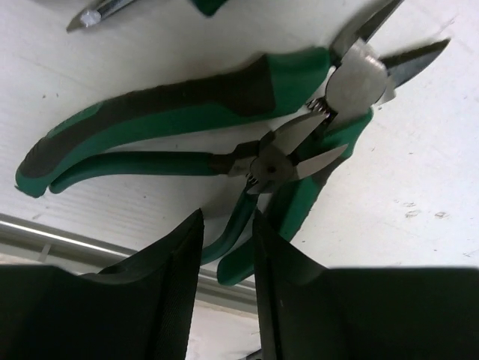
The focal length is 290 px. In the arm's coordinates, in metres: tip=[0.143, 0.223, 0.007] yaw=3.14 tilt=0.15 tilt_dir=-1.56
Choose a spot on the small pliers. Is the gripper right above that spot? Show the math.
Small pliers: at (269, 161)
Going straight down, the gripper lands at: (227, 217)
Gap right in the image ≈ 0.017 m
Gap up in the image ≈ 0.050 m
Image right, in the arm's axes = (cos(yaw), sin(yaw)) = (cos(3.14), sin(3.14)) = (-1.000, 0.002)
Image up, in the arm's axes = (-sin(yaw), cos(yaw)) = (-0.002, -1.000)
Move = gap right × image right + gap up × image up = 0.017 × (-1.000, 0.002) + 0.050 × (-0.002, -1.000) = (-0.017, -0.050) m
Goal = tip + move = (0.143, 0.223) + (-0.017, -0.050) = (0.126, 0.173) m
Length of the move = √((-0.017)² + (-0.050)²) = 0.053 m
Lined up (within 0.02 m)? 0.053 ≥ 0.02, so no
